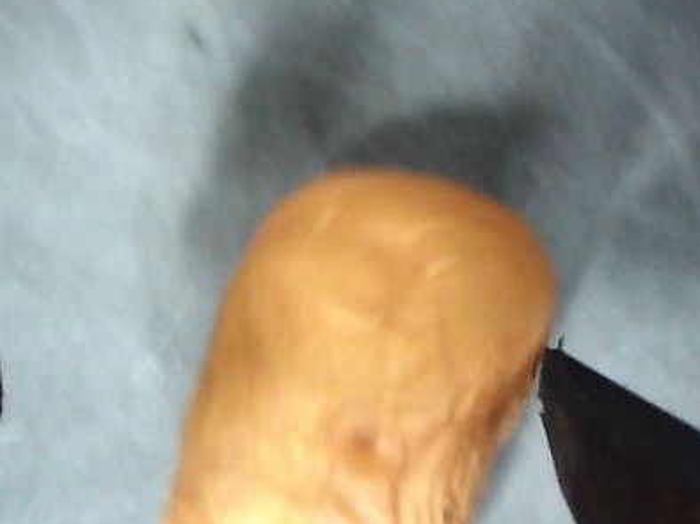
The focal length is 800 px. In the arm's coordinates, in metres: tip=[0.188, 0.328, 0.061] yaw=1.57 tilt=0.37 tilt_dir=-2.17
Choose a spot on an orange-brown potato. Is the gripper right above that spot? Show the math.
Orange-brown potato: pixel (361, 389)
Spot straight below the gripper: (276, 379)
Gap right in the picture ≈ 0.015 m
Gap up in the picture ≈ 0.005 m
Picture right, in the arm's axes = (cos(yaw), sin(yaw)) = (cos(1.57), sin(1.57)) = (0.001, 1.000)
Picture up, in the arm's axes = (-sin(yaw), cos(yaw)) = (-1.000, 0.001)
Move = gap right * picture right + gap up * picture up = 0.015 * (0.001, 1.000) + 0.005 * (-1.000, 0.001) = (-0.005, 0.015) m
New position = tip + move = (0.188, 0.328) + (-0.005, 0.015) = (0.183, 0.343) m
Length of the move = sqrt((-0.005)^2 + 0.015^2) = 0.016 m
Lined up (within 0.02 m)? 0.016 < 0.02, so yes
